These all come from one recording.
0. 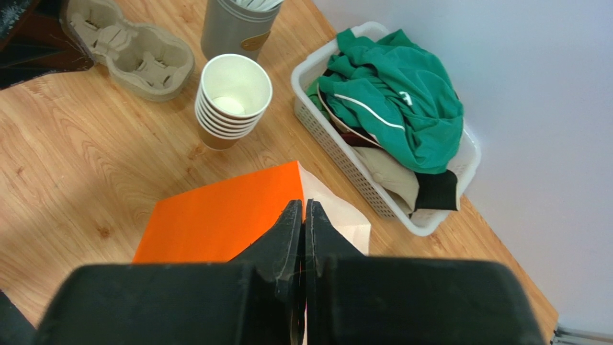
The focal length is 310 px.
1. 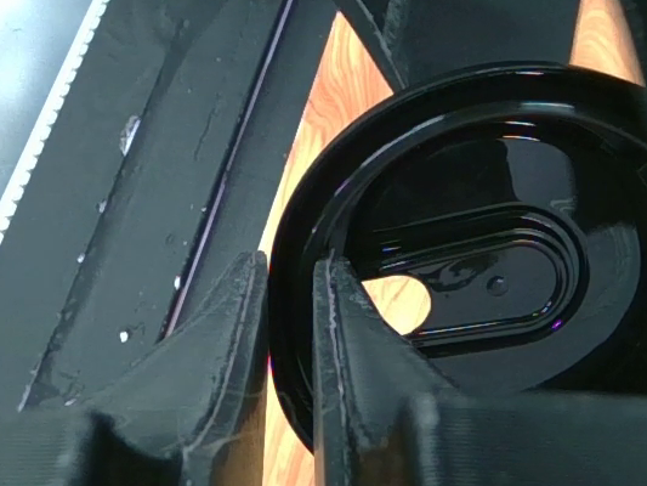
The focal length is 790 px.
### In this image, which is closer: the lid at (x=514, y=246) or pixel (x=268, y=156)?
lid at (x=514, y=246)

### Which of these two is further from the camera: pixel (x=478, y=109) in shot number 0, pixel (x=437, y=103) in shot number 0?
pixel (x=478, y=109) in shot number 0

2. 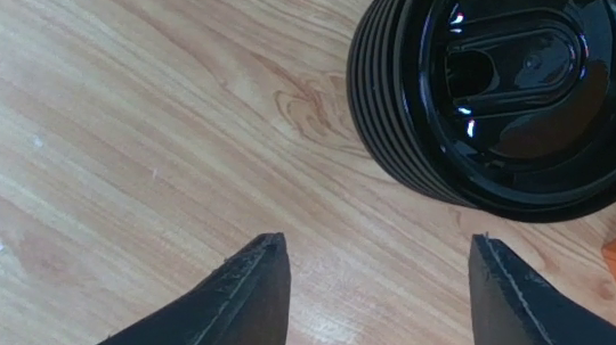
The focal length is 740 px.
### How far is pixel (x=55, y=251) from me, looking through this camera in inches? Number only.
10.9

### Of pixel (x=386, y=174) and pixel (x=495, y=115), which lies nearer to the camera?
pixel (x=495, y=115)

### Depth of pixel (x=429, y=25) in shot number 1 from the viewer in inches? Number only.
6.7

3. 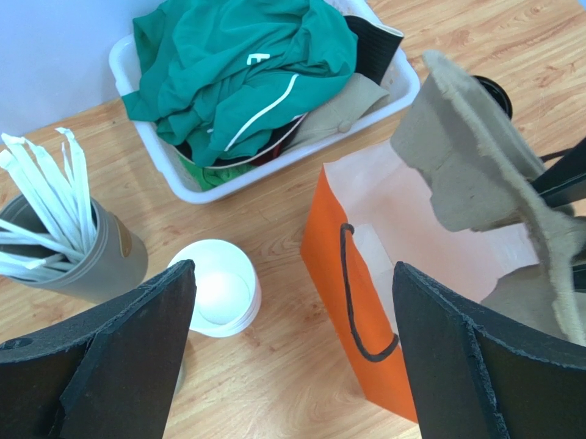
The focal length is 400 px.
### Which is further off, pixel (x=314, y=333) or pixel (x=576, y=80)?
pixel (x=576, y=80)

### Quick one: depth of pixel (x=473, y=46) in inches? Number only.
26.6

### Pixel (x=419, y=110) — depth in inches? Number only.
7.2

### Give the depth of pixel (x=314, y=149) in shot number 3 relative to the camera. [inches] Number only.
19.0

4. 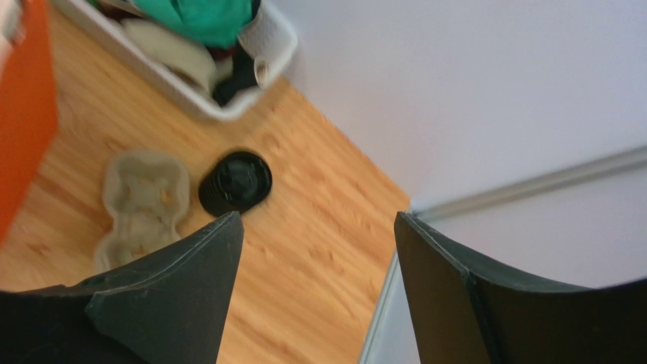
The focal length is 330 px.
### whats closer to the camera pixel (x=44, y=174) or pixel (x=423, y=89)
pixel (x=44, y=174)

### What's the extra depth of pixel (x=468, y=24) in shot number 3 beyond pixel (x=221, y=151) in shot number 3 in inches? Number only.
9.1

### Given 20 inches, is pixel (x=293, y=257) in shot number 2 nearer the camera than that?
Yes

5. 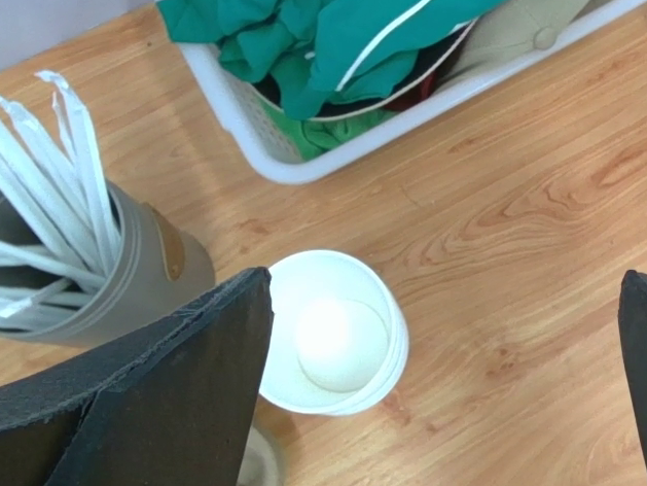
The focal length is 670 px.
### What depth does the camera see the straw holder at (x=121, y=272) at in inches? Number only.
16.3

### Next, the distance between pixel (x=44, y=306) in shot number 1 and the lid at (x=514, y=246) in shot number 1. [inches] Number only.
14.8

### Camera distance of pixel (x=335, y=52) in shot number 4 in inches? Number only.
24.0

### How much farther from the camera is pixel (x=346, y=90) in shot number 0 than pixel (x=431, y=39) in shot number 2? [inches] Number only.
10.7

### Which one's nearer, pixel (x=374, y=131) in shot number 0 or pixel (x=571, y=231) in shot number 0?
pixel (x=374, y=131) in shot number 0

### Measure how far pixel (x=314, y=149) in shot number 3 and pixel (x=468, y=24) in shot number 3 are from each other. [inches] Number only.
17.1

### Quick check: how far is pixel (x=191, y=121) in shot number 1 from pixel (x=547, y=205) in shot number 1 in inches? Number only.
15.0

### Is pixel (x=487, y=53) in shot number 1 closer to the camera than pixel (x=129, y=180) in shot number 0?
Yes

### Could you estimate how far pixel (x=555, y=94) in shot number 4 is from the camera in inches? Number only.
19.8

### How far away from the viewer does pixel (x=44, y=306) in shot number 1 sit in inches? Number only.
18.3

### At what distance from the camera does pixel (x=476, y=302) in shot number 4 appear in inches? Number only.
2.8

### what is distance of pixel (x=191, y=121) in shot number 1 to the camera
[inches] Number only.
19.7

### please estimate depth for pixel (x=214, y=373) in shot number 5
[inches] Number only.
4.6

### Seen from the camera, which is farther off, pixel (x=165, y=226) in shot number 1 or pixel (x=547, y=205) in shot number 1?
pixel (x=165, y=226) in shot number 1

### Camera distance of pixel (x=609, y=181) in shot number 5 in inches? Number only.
20.3

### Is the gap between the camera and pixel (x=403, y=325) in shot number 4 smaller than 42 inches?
Yes

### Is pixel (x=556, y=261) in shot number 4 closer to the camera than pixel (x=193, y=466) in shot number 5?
No

